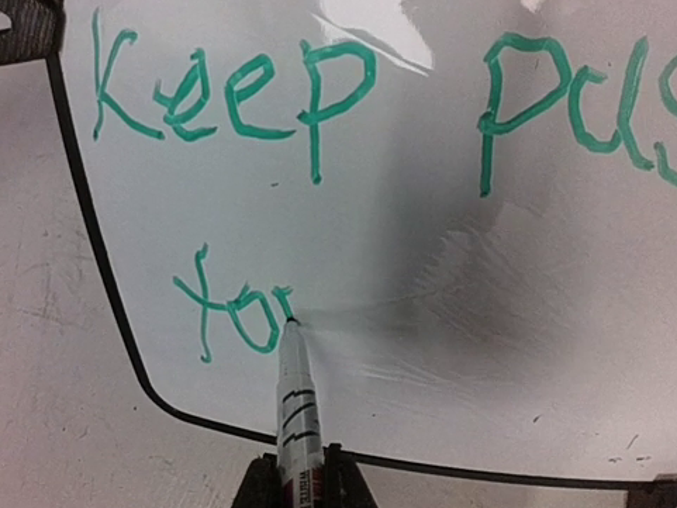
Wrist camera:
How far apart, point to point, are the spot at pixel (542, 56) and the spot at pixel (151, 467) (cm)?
23.5 cm

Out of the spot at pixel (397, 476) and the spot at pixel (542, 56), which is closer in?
the spot at pixel (542, 56)

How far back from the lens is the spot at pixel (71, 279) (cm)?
26.7 cm

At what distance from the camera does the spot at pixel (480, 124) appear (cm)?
10.6 cm

